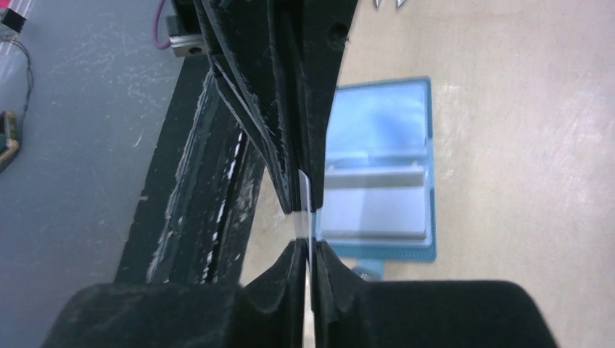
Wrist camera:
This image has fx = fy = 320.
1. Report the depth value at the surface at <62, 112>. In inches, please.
17.8 in.
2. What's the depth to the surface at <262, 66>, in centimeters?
10.7 cm.
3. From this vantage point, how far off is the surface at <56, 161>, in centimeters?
42.7 cm.
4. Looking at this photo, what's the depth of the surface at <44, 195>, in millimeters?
416 mm.
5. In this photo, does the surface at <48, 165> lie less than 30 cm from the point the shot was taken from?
No.
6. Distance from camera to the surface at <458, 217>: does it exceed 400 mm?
No.
